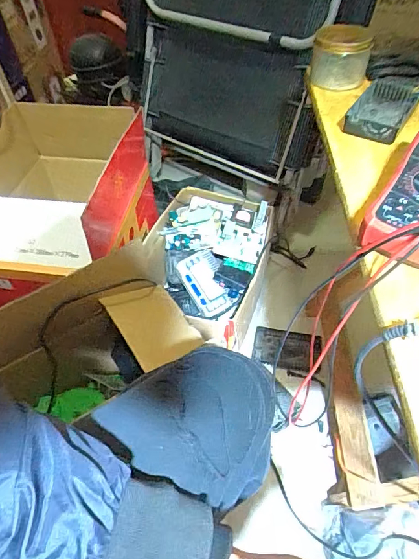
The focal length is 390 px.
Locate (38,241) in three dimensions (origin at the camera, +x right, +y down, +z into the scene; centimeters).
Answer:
(-32.7, -7.2, 74.6)

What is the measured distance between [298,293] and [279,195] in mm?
274

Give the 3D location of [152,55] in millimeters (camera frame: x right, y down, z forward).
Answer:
(-151, -595, 1039)

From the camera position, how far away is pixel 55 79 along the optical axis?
1.430 m

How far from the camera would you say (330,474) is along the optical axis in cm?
74.1

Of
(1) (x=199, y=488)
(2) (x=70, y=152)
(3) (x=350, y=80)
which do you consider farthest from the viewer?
(2) (x=70, y=152)

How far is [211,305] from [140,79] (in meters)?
0.740

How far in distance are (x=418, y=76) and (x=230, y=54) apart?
18.48 inches

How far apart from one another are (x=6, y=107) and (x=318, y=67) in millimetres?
647

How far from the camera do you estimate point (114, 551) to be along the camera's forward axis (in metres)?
0.248

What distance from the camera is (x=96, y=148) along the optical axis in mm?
937

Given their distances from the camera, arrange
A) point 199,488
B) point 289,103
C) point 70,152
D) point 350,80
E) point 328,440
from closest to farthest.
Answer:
point 199,488 < point 350,80 < point 328,440 < point 289,103 < point 70,152

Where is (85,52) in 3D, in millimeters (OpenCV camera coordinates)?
(-401, -735, 1274)

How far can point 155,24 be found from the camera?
97.3cm

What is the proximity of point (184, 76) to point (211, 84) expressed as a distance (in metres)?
0.083

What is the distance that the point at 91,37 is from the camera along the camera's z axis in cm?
123.3

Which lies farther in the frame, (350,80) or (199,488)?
(350,80)

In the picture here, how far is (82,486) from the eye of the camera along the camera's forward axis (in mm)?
254

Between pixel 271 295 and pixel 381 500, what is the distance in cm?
57.3

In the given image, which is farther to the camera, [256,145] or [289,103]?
[256,145]

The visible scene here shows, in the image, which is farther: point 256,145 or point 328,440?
point 256,145

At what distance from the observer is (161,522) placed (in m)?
0.268

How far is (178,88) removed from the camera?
3.332 ft
